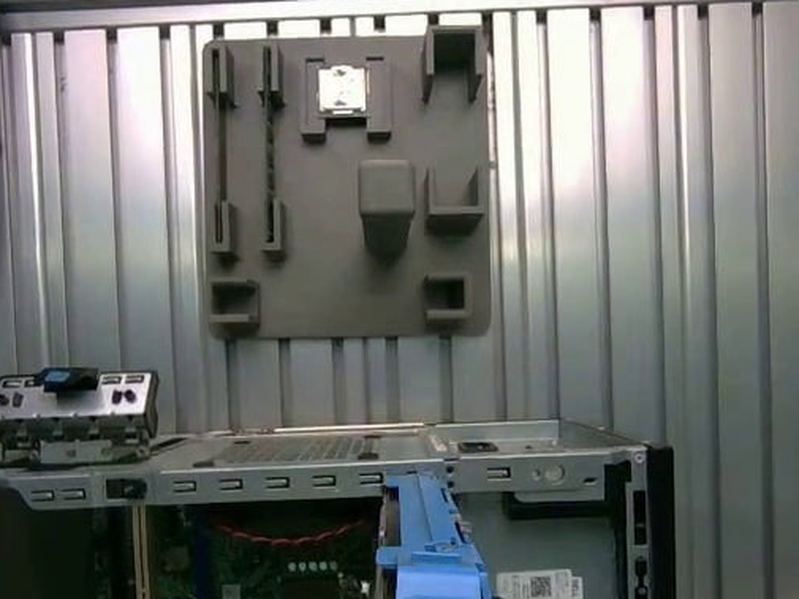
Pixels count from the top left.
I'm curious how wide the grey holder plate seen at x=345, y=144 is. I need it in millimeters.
approx. 201 mm
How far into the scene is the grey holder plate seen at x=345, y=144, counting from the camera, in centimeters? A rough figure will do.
approx. 45 cm
